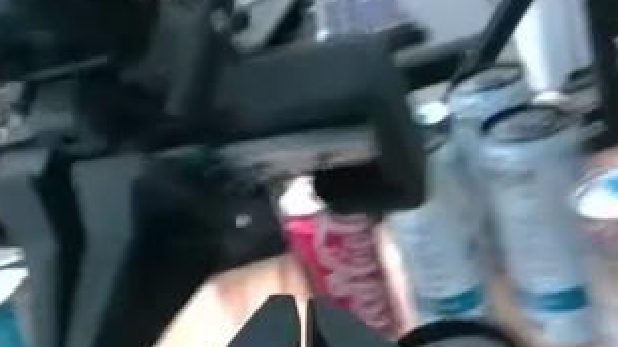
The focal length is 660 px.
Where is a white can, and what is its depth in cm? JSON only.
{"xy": [530, 154], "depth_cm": 37.0}
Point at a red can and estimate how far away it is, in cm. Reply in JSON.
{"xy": [332, 241], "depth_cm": 46.3}
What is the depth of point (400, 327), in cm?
50.9
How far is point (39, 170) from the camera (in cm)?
19.4
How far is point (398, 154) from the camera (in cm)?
16.8
